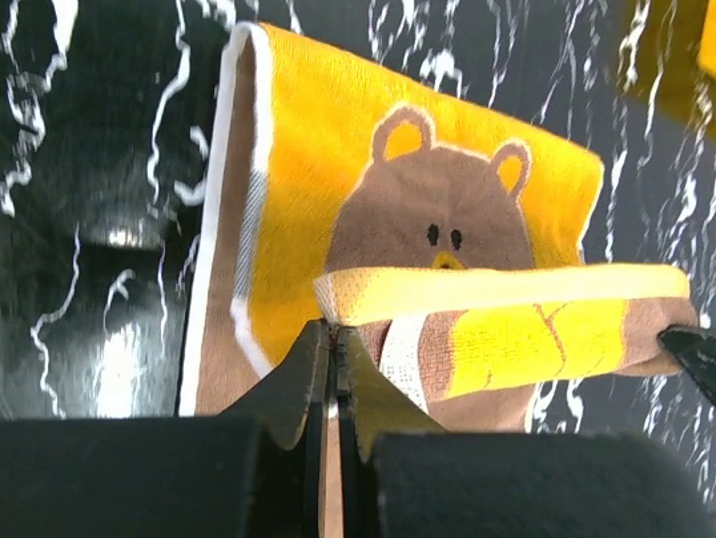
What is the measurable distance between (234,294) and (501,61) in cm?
20.9

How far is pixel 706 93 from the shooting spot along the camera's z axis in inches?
18.13

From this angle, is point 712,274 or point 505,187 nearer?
point 505,187

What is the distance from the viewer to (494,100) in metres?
0.307

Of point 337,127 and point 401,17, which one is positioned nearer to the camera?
point 337,127

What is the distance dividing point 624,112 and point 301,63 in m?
0.285

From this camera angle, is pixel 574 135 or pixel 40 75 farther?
pixel 574 135

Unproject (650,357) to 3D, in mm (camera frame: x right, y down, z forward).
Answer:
(153, 46, 274)

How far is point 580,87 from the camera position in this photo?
354mm

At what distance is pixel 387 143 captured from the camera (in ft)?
0.810

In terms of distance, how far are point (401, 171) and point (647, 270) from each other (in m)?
0.130

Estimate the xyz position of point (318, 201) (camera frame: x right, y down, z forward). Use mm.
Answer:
(-17, -29, 225)

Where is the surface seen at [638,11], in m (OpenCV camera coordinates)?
(0.204, -0.187, 0.381)

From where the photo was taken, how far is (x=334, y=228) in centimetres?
23.1

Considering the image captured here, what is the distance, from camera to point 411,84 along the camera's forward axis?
0.831 feet

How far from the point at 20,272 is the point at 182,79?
9.5 centimetres

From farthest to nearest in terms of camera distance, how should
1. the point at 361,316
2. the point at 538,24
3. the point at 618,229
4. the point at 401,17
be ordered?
1. the point at 618,229
2. the point at 538,24
3. the point at 401,17
4. the point at 361,316

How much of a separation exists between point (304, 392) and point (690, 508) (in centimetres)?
6.9

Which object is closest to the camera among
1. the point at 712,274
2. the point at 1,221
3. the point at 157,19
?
the point at 1,221

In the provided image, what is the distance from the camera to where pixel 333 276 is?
14.8cm

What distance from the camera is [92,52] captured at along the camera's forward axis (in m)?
0.183

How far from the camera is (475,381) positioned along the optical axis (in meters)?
0.192

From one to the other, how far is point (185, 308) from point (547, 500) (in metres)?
0.203
